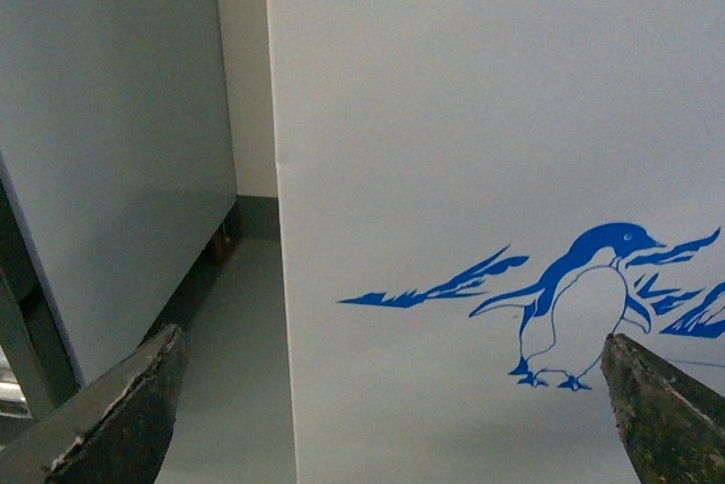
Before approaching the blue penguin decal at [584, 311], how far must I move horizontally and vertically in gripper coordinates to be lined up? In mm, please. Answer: right by 130 millimeters; down by 119 millimeters
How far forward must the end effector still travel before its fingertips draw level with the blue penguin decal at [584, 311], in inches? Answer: around 6.5 inches
